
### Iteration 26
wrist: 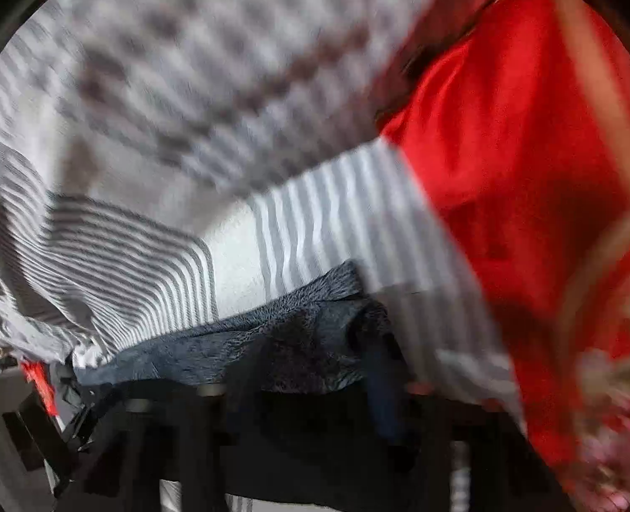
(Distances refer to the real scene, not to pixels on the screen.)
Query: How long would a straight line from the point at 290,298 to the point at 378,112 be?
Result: About 11.4 cm
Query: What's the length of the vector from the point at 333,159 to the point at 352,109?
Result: About 3.6 cm

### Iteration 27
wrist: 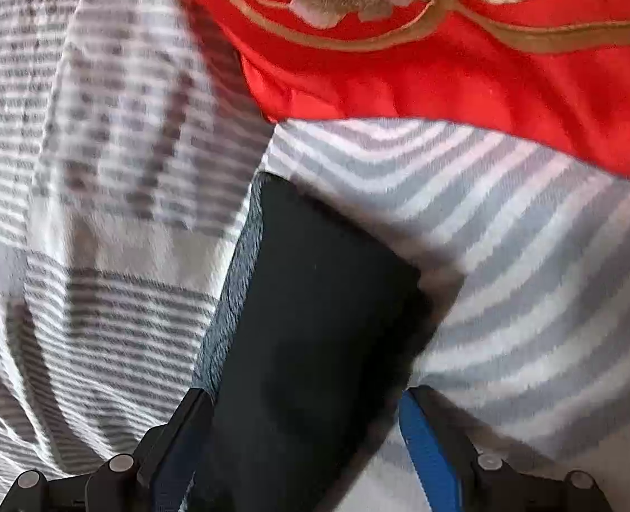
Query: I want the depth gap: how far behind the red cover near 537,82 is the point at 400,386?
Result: About 5.2 cm
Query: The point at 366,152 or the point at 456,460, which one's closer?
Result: The point at 456,460
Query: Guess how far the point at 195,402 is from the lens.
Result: About 9.9 cm

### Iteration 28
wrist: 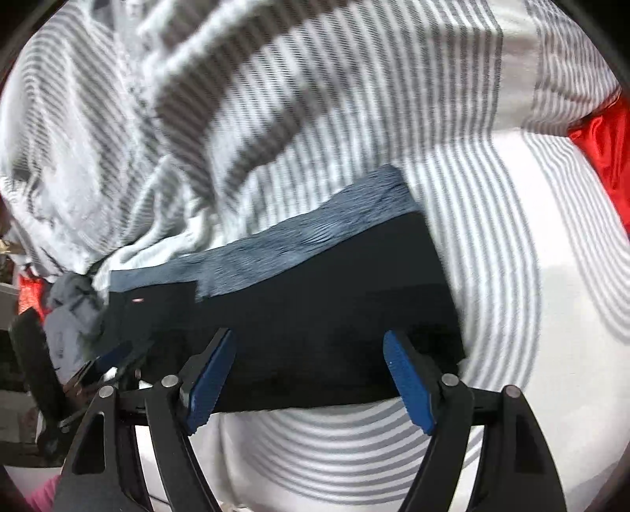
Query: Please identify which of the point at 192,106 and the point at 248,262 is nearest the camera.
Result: The point at 192,106

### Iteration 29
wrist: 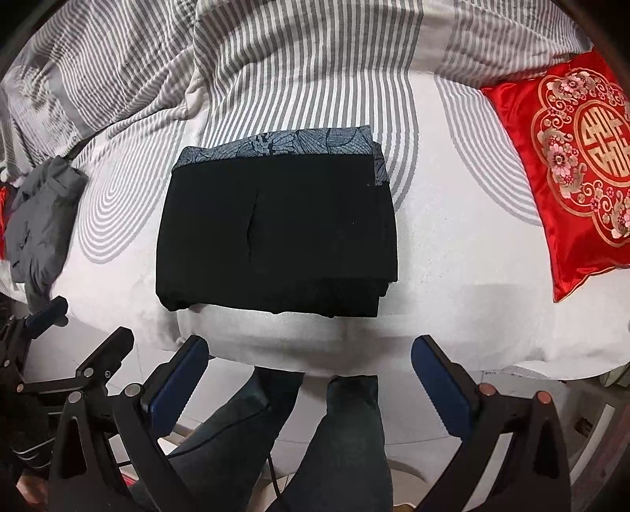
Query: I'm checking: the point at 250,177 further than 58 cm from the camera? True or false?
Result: False
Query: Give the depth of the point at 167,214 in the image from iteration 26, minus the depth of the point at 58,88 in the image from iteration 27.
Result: -4.2 cm
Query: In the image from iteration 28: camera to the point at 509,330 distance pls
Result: About 15.0 cm
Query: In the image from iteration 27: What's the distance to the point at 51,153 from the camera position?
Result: About 21.1 cm
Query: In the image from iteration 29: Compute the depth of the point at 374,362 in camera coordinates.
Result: About 29.0 cm
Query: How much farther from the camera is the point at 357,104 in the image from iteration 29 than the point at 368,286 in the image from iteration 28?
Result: 12.0 cm
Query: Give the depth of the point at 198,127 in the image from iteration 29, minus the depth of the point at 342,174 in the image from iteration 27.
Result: 20.2 cm
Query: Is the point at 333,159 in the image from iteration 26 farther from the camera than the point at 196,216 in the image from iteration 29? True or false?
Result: False
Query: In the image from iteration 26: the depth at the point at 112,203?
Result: About 12.3 cm
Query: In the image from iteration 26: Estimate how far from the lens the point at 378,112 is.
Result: About 12.4 cm
